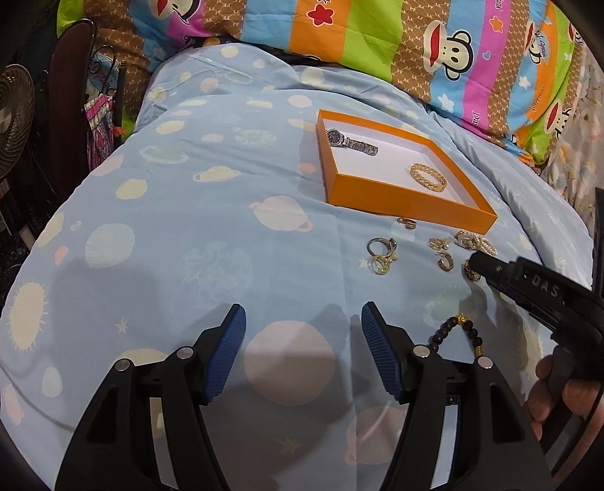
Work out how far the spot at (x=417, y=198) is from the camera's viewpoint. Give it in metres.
0.186 m
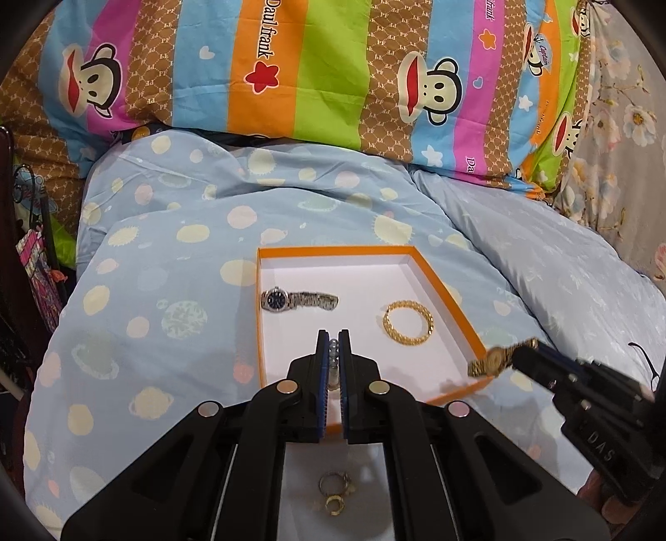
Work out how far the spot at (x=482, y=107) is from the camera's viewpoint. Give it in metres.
0.521 m
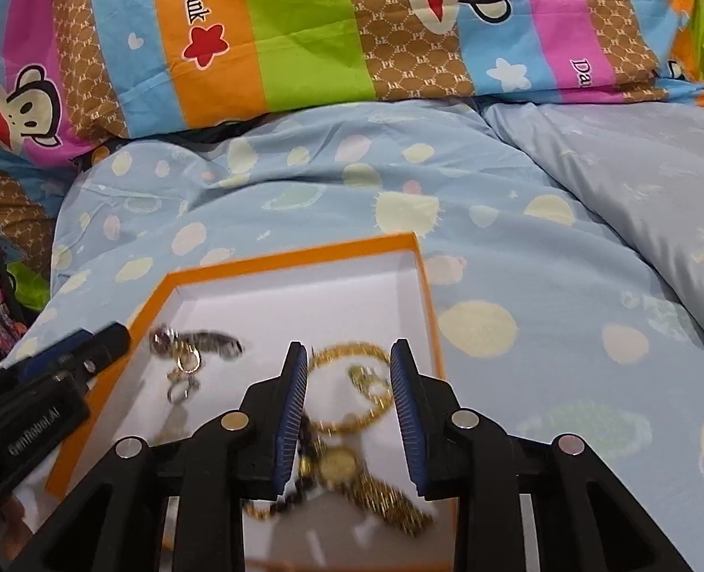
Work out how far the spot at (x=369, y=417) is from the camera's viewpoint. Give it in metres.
0.168 m
